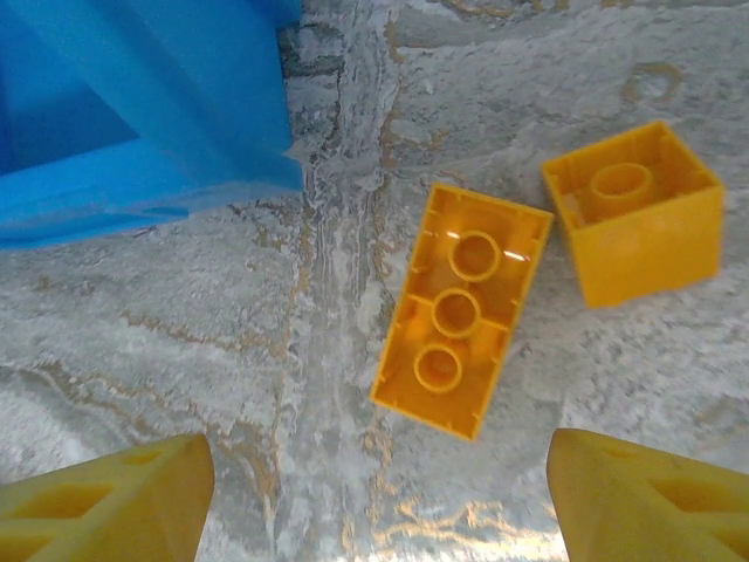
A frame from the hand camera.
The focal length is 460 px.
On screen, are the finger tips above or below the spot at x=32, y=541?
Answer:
above
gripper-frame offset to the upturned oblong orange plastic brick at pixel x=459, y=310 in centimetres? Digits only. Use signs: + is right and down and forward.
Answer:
(2.3, -0.9, 4.4)
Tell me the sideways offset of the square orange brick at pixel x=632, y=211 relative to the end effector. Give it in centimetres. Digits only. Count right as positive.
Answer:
6.1
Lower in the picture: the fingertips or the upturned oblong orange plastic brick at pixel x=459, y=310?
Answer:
the fingertips
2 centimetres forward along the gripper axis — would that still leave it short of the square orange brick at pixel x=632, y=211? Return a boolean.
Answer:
true
